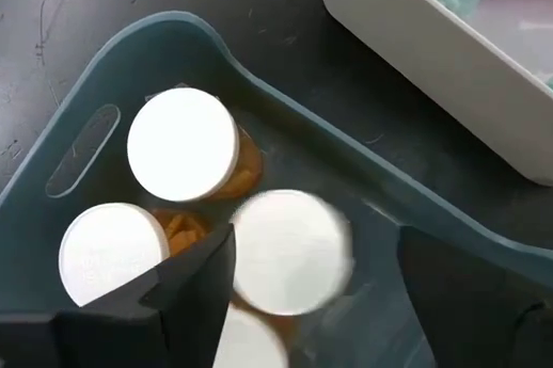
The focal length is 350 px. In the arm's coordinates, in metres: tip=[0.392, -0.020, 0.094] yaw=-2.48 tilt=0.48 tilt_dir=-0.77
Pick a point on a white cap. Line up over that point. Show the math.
White cap: pixel (183, 139)
Going straight down, the gripper lands at: (318, 238)
Gap right in the picture ≈ -0.052 m
Gap up in the picture ≈ 0.038 m
Picture right, in the arm's axes = (cos(yaw), sin(yaw)) = (cos(-2.48), sin(-2.48)) = (-0.789, -0.614)
Picture up, in the arm's axes = (-sin(yaw), cos(yaw)) = (0.614, -0.789)
Move = gap right × picture right + gap up × picture up = -0.052 × (-0.789, -0.614) + 0.038 × (0.614, -0.789) = (0.064, 0.002) m
New position = tip + move = (0.392, -0.020) + (0.064, 0.002) = (0.456, -0.018) m
Distance to move = √(0.064² + 0.002²) = 0.064 m
Already lined up (within 0.02 m)? 0.064 ≥ 0.02, so no
